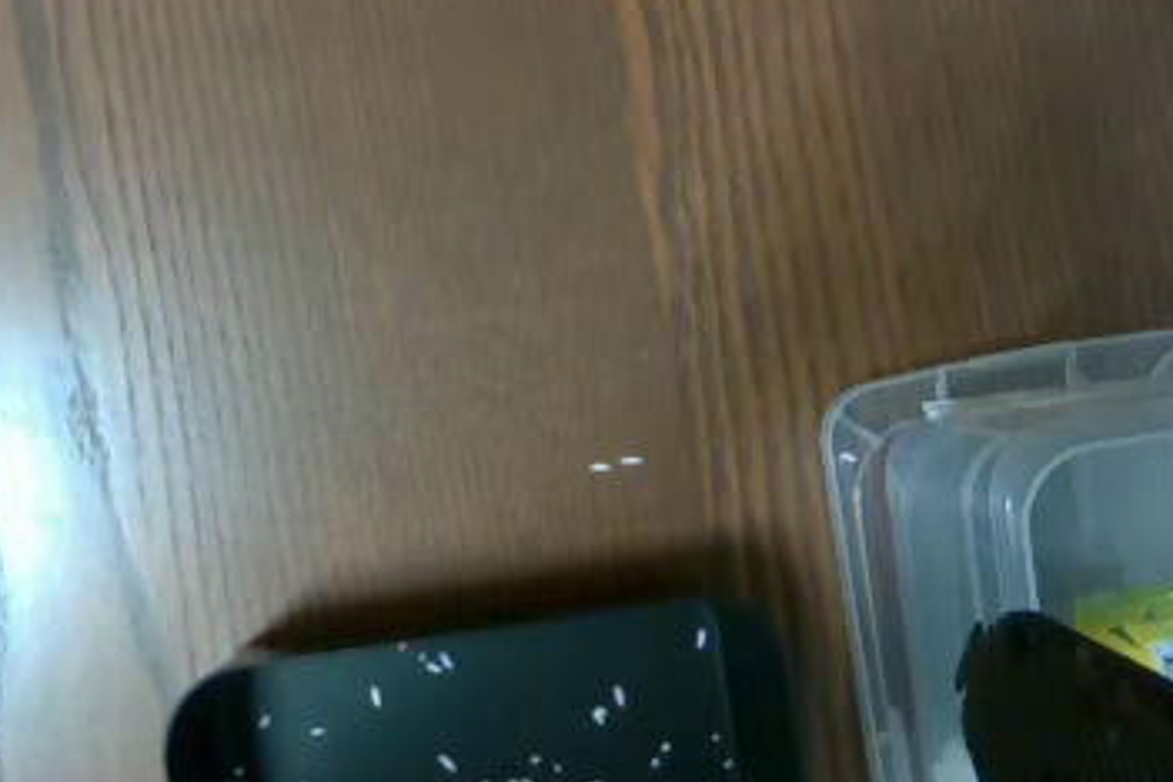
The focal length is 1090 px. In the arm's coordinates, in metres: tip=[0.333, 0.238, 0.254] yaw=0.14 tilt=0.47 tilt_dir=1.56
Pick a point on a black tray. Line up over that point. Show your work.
Black tray: at (496, 693)
Spot straight below the gripper: (379, 403)
Gap right in the picture ≈ 0.039 m
Gap up in the picture ≈ -0.095 m
Picture right, in the arm's axes = (cos(yaw), sin(yaw)) = (cos(0.14), sin(0.14)) = (0.990, 0.140)
Picture up, in the arm's axes = (-sin(yaw), cos(yaw)) = (-0.140, 0.990)
Move = gap right × picture right + gap up × picture up = 0.039 × (0.990, 0.140) + (-0.095) × (-0.140, 0.990) = (0.052, -0.089) m
New position = tip + move = (0.333, 0.238) + (0.052, -0.089) = (0.385, 0.149) m
Distance to move = √(0.052² + (-0.089)²) = 0.103 m
Lined up before moving (within 0.02 m)? 0.103 ≥ 0.02, so no
